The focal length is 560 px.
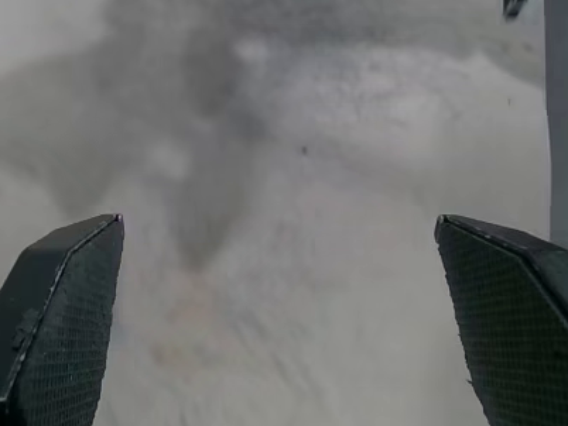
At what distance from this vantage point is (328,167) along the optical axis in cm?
24.2

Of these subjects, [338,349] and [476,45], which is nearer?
[338,349]

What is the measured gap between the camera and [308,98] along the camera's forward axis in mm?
263

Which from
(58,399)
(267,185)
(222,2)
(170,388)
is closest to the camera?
(58,399)

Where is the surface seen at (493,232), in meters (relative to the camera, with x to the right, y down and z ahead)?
(0.033, 0.003, 0.092)

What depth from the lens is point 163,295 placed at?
193 mm

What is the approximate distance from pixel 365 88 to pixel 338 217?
3.21 inches

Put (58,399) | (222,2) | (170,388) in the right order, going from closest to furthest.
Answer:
(58,399) → (170,388) → (222,2)

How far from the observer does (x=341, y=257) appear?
219 mm

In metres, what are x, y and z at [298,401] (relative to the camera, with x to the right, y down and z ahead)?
(0.004, 0.061, 0.186)

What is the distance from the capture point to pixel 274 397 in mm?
185

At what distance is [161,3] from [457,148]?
0.161m

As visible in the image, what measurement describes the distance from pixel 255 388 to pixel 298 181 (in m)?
0.087

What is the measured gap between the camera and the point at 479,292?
9.3cm

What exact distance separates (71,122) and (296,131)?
0.316 ft

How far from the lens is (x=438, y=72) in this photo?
0.983 feet

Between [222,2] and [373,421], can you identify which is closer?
[373,421]

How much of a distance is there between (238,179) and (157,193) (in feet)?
0.110

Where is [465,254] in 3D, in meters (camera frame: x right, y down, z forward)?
(0.031, 0.007, 0.099)

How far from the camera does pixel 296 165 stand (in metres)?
0.238

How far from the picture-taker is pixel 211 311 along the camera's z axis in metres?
0.195

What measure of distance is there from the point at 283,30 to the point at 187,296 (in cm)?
15.7

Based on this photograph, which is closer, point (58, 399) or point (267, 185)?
point (58, 399)
